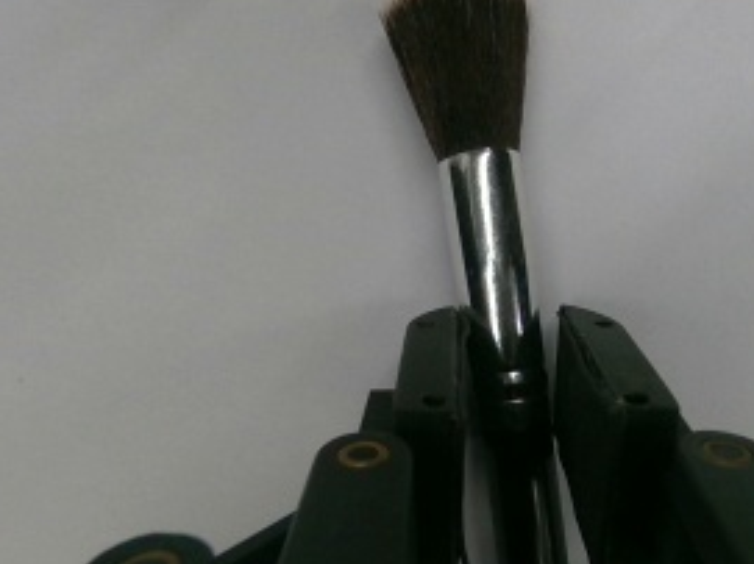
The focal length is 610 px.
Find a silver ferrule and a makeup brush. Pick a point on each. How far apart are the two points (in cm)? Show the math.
Silver ferrule: pixel (479, 173), depth ≈ 8.8 cm
Makeup brush: pixel (457, 31), depth ≈ 8.7 cm
Offset across the image ≈ 2.0 cm
Depth offset = 8.8 - 8.7 = 0.1 cm
Total distance = √(offset across the image² + depth offset²) = √(2.0² + 0.1²) = 2.0 cm
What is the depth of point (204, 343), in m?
0.109
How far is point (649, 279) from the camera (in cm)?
10.8
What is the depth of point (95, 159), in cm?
11.0
